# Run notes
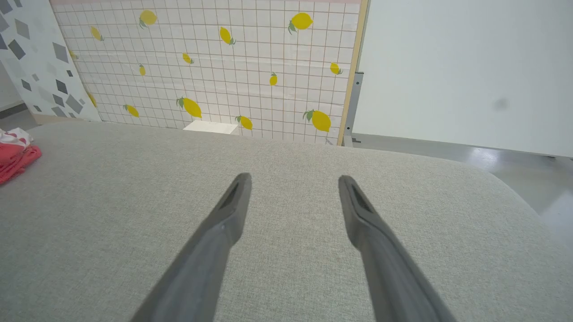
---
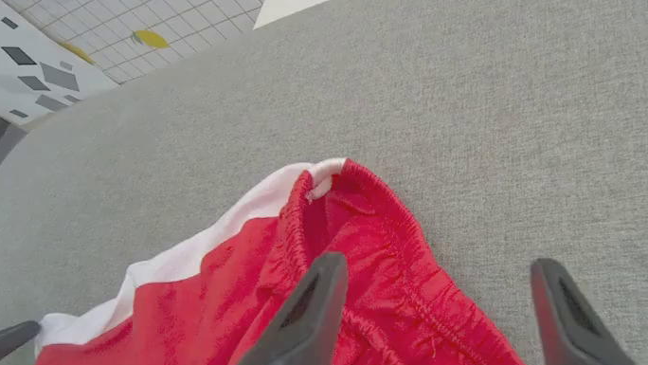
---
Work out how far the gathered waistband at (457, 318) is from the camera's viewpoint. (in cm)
about 16.7 cm
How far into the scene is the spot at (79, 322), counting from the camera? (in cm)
about 32.1 cm
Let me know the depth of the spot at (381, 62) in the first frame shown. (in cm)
about 91.7 cm
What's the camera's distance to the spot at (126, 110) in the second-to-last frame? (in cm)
about 108.9 cm
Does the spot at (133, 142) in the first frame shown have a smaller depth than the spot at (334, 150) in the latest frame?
no
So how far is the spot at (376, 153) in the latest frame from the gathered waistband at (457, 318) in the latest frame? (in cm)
about 11.7 cm
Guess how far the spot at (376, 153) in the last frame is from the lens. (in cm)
about 26.2 cm
